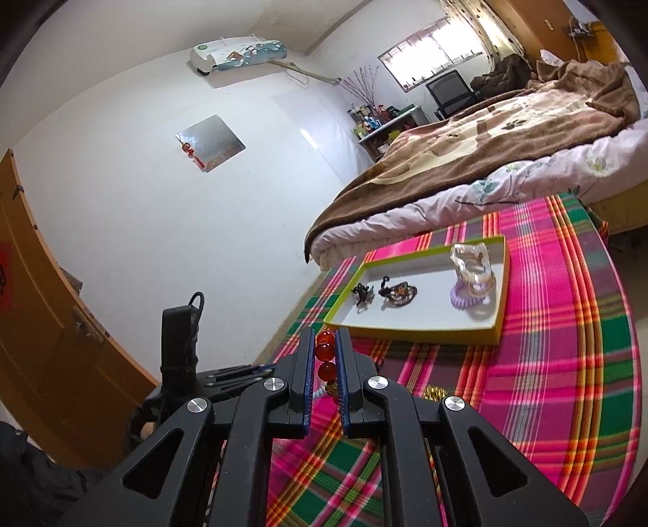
farther of the surface at x=280, y=308 and the surface at x=135, y=334 = The surface at x=280, y=308
the surface at x=225, y=239 z-depth = 1.5 meters
estimated depth of the surface at x=298, y=247 = 1.8 meters
est. distance the surface at x=280, y=308 to the surface at x=246, y=215 = 0.7 meters
